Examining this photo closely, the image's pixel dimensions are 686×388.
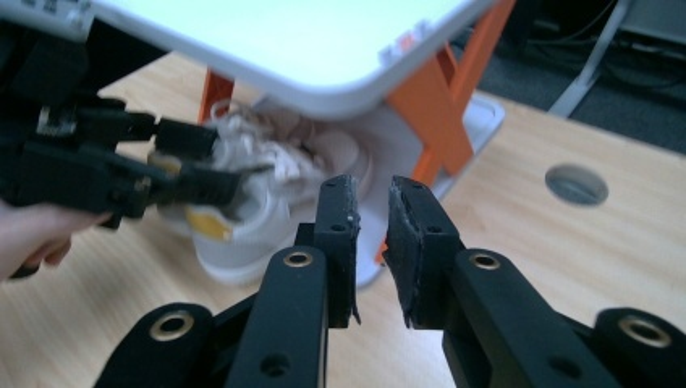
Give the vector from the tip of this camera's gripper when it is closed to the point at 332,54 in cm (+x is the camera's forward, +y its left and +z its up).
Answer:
(4.3, 1.3, 6.8)

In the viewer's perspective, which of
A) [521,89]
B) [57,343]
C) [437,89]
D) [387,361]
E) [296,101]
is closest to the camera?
[296,101]

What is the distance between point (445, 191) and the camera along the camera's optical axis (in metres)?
0.307

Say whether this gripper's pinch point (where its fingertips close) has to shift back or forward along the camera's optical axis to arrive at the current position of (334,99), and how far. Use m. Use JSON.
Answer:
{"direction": "forward", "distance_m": 0.025}

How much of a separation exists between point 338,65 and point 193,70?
426 mm

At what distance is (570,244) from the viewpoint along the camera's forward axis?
0.274m

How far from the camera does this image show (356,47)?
156 mm

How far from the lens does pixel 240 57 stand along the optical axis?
0.157 m

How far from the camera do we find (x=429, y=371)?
22.4 cm

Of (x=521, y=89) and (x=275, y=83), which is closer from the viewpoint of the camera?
(x=275, y=83)

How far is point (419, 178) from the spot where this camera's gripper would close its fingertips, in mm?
129

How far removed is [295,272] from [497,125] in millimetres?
346

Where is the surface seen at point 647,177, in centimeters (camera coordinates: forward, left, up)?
(31.2, -27.3, 1.5)

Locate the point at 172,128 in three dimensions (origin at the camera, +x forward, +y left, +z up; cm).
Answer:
(25.1, 12.2, 4.7)

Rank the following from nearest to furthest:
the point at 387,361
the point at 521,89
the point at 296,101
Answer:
the point at 296,101, the point at 387,361, the point at 521,89

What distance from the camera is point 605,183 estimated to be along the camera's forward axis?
1.021 feet

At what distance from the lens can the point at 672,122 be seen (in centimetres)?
123.8

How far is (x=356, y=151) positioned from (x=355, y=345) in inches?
5.70

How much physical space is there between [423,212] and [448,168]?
205mm

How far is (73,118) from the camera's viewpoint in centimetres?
18.9

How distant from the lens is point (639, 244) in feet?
0.884

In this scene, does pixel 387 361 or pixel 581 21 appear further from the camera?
pixel 581 21

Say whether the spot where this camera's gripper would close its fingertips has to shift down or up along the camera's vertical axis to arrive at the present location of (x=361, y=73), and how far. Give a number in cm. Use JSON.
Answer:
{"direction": "up", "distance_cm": 5.5}

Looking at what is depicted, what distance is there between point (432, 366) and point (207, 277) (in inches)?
7.12

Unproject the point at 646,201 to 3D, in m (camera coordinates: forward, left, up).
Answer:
(0.295, -0.257, -0.006)

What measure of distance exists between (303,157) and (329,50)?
111mm

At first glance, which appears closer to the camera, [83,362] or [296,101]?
[296,101]
